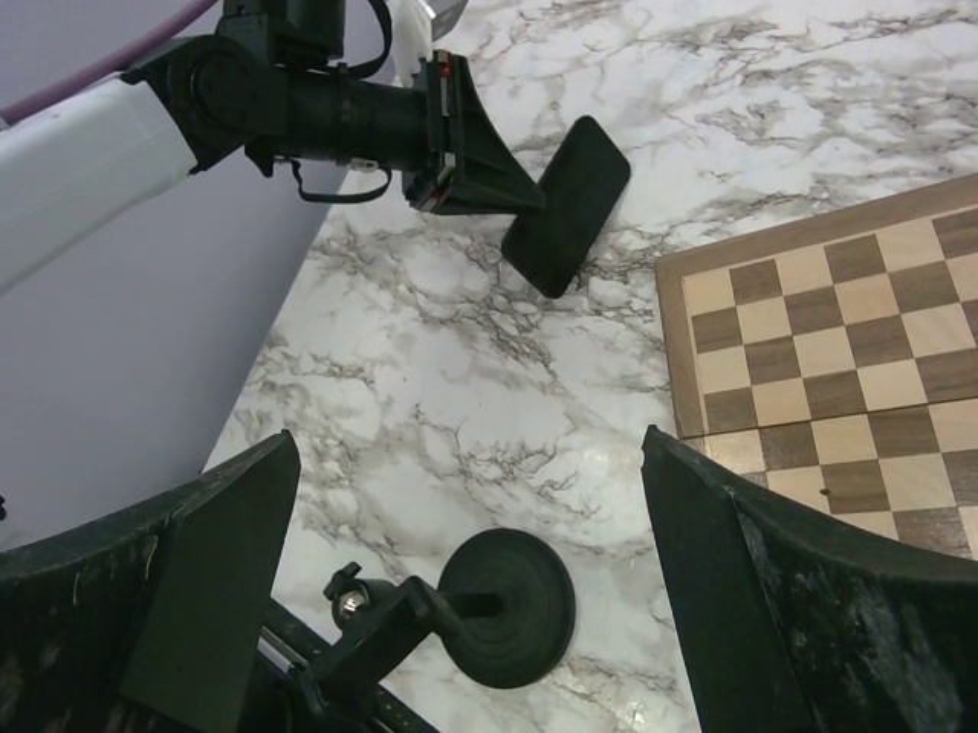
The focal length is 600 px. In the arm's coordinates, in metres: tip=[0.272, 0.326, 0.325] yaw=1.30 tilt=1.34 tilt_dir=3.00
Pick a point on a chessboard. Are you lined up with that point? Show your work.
Chessboard: pixel (822, 332)
Going straight down, the gripper lands at: (706, 571)
Offset right in the image ≈ 0.101 m
Offset up in the image ≈ 0.138 m
Image right, in the arm's axes = (cos(yaw), sin(yaw)) = (cos(1.30), sin(1.30)) = (0.267, 0.964)
Image up, in the arm's axes = (-sin(yaw), cos(yaw)) = (-0.964, 0.267)
Move = offset right × image right + offset up × image up = 0.101 × (0.267, 0.964) + 0.138 × (-0.964, 0.267) = (-0.106, 0.134) m
New position = tip + move = (0.272, 0.326) + (-0.106, 0.134) = (0.166, 0.460) m
Length of the move = √((-0.106)² + 0.134²) = 0.171 m
Lined up (within 0.02 m)? 0.171 ≥ 0.02, so no
